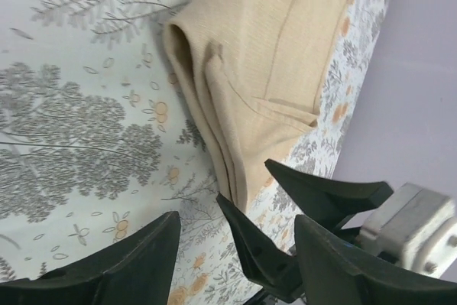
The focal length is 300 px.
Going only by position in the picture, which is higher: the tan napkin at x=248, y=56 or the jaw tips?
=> the tan napkin at x=248, y=56
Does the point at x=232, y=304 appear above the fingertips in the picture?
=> no
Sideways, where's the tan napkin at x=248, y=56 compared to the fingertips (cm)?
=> 1.0 right
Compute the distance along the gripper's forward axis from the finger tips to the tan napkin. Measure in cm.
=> 19.7
